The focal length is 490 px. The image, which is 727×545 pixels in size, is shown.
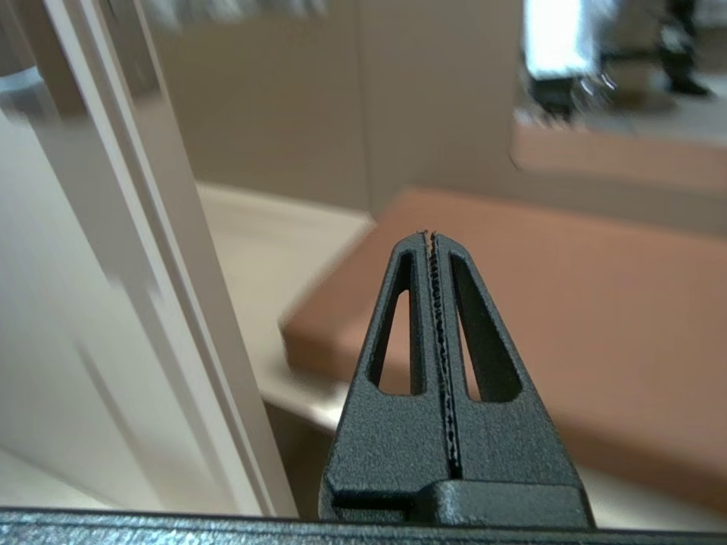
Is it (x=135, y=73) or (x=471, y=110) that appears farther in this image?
(x=471, y=110)

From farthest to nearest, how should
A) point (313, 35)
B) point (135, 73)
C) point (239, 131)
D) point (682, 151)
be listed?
point (239, 131)
point (313, 35)
point (682, 151)
point (135, 73)

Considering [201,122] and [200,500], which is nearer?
[200,500]

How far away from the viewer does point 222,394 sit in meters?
0.547

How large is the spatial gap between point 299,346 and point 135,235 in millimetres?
293

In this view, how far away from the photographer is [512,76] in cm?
75.4

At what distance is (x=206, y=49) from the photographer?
0.992 meters

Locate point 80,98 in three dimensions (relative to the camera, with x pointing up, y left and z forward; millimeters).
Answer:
(127, 206, 360)

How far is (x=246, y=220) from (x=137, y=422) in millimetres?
494

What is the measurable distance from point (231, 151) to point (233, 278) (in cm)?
37.9

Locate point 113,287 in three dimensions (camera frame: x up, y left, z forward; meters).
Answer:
(-0.015, 0.252, 0.498)

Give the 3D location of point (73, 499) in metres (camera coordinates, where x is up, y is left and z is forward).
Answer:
(-0.476, 0.607, 1.025)

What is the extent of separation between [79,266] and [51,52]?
0.234m

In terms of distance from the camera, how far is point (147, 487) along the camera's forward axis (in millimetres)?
825

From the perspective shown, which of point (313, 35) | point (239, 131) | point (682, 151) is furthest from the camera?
point (239, 131)

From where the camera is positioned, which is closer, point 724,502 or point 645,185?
point 724,502

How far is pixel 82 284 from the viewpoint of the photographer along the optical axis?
52.6 cm

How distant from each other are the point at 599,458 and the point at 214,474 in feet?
1.605

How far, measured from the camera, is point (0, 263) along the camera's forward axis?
0.590 metres

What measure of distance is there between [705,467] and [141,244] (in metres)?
0.574

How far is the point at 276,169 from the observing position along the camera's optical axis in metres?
1.094

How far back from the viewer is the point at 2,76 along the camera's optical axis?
354 mm

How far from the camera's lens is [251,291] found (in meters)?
0.853
